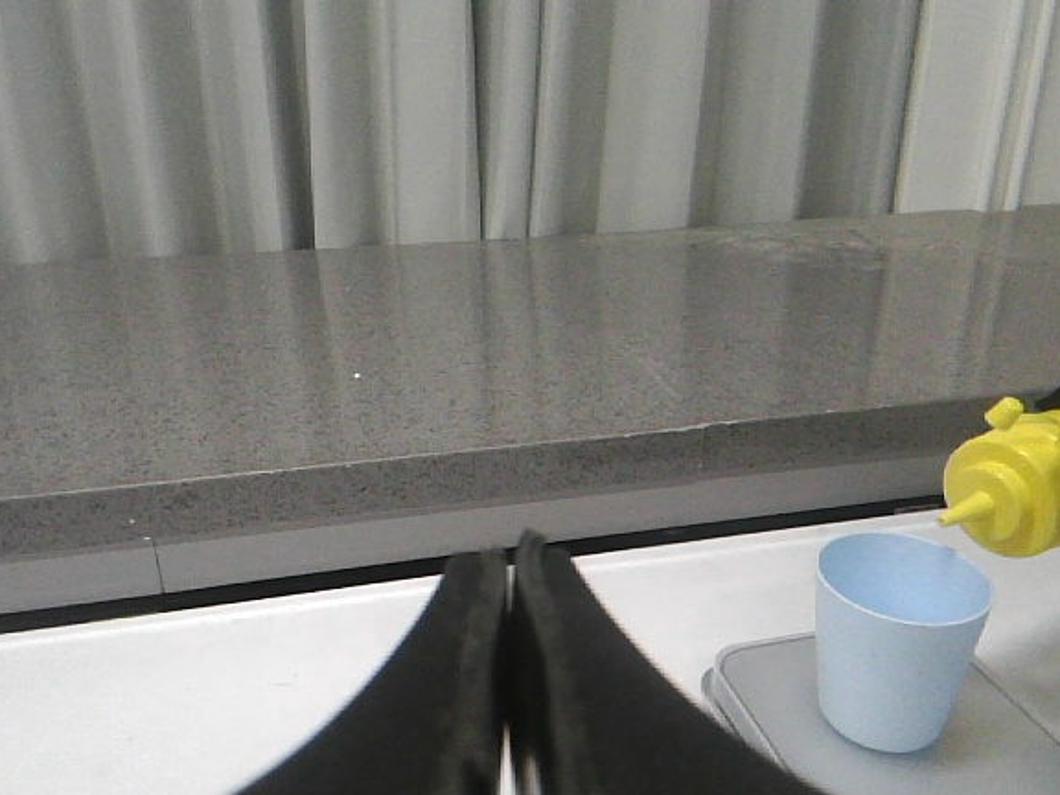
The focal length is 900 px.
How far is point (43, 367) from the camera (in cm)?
76.5
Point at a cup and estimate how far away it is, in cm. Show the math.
Pixel: (904, 602)
Edges: (903, 536), (903, 751)
Size in the image = 751 - 536 = 215 px
True size: about 10.0 cm
Distance from the camera = focal length * true size / size in the image = 900 * 10.0 / 215 = 41.9 cm
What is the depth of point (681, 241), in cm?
114.6
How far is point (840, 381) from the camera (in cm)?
70.1
